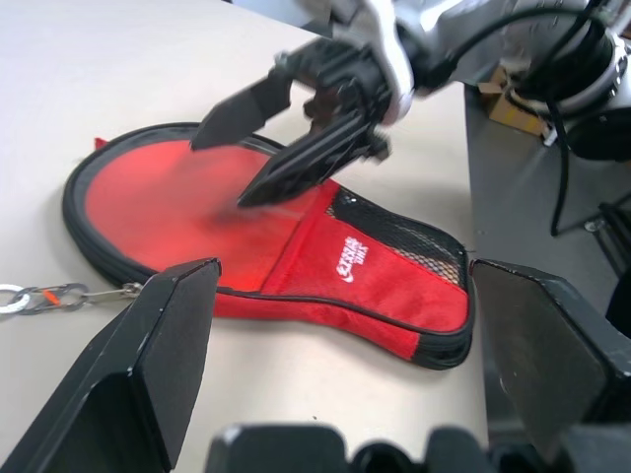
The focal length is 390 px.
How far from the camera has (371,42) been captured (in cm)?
19.6

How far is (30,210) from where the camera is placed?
228mm

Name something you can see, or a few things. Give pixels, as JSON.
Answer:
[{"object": "red fabric", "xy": [177, 207]}]

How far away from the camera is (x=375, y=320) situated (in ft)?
0.720

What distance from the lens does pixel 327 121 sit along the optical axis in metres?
0.206

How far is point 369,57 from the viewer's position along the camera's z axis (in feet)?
0.660

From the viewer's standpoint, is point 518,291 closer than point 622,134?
Yes

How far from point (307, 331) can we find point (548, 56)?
0.231m

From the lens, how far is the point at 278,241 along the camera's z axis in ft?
0.826

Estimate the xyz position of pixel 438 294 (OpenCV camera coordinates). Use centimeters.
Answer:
(7.9, 3.5, 24.7)

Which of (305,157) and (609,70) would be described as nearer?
(305,157)

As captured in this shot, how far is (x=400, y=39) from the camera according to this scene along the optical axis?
21.2 cm

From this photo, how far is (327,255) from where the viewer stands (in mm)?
252

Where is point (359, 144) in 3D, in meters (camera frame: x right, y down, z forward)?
(0.024, -0.051, 0.209)

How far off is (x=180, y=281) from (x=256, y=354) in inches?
5.14

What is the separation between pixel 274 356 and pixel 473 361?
0.120 m

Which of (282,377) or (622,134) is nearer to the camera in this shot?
(282,377)

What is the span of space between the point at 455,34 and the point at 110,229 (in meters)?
0.229
